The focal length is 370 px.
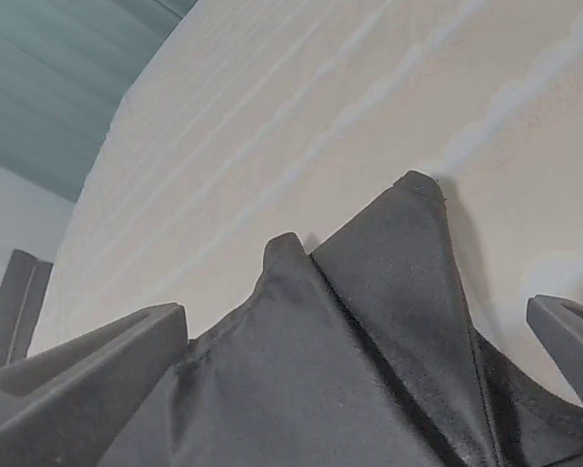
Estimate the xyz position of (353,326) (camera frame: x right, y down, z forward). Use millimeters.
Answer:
(27, 43, 170)

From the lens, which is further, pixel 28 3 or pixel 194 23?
pixel 28 3

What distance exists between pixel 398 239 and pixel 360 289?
0.029 m

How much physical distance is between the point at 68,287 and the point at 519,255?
0.871 m

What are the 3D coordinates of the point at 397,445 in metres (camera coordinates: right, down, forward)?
(0.037, 0.083, 0.136)

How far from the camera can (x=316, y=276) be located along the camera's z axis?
19.4 centimetres

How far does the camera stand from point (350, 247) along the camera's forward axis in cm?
18.6

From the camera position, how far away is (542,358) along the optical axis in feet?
0.369

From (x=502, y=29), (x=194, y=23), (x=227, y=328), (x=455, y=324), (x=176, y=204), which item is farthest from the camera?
(x=194, y=23)

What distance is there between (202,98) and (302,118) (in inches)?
11.59

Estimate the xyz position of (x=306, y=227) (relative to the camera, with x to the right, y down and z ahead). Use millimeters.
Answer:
(9, -3, 234)

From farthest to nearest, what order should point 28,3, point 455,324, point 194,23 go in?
point 28,3 → point 194,23 → point 455,324

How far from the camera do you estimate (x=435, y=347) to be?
0.137m

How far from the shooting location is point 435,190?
0.160 metres

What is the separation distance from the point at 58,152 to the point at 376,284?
8.163 feet

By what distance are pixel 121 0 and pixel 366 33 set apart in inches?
63.87

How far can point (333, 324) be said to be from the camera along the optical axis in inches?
7.03

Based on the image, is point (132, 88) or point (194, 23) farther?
point (132, 88)

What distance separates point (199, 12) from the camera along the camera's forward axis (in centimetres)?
94.2

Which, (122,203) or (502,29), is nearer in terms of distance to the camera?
(502,29)

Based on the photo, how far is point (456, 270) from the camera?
14.4 centimetres

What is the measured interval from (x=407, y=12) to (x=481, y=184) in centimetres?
15.4

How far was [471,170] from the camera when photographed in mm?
154
